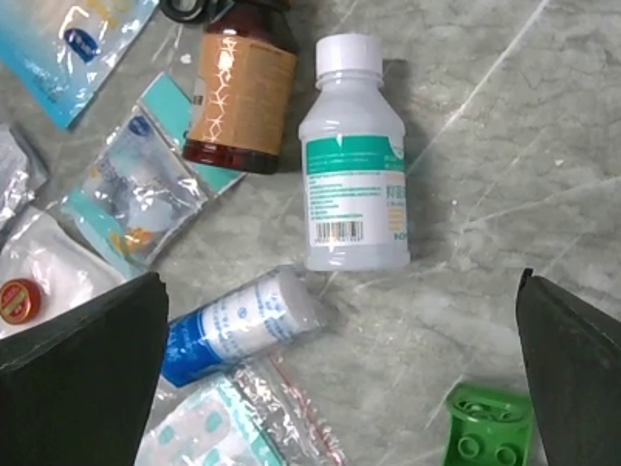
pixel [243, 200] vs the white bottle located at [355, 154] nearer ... the white bottle located at [355, 154]
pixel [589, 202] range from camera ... 24.4 cm
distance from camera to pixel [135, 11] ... 33.9 cm
